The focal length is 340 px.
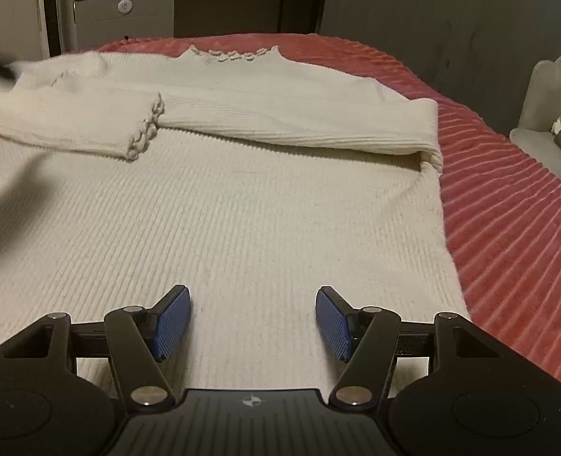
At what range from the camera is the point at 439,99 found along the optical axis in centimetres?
42.2

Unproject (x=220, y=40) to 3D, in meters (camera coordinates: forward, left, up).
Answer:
(0.482, 0.090, 0.292)

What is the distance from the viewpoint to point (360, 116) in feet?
0.972

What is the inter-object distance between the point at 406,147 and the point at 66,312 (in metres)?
0.262

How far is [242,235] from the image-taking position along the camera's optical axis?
19.4 centimetres

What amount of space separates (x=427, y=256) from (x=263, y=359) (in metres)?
0.119

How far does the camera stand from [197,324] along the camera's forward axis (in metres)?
0.152

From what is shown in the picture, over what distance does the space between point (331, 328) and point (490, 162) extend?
0.314m

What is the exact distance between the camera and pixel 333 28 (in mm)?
1406

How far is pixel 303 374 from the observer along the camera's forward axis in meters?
0.142

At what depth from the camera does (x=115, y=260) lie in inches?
6.60

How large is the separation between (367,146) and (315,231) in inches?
3.96

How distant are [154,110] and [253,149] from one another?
0.091 m

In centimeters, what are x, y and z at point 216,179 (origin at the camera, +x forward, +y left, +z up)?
(22.7, 4.2, 3.2)

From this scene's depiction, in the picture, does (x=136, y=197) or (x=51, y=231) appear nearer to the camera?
(x=51, y=231)

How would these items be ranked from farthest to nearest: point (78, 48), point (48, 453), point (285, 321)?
point (78, 48)
point (285, 321)
point (48, 453)

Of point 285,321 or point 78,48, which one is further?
point 78,48

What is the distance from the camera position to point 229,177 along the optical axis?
0.757ft

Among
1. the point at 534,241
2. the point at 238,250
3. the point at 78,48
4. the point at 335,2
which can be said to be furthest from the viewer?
the point at 335,2

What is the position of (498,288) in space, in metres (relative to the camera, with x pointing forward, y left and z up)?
(0.195, -0.144, -0.041)

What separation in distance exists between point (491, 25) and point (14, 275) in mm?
1265

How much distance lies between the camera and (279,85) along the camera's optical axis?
13.73 inches

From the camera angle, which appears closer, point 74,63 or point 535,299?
point 535,299
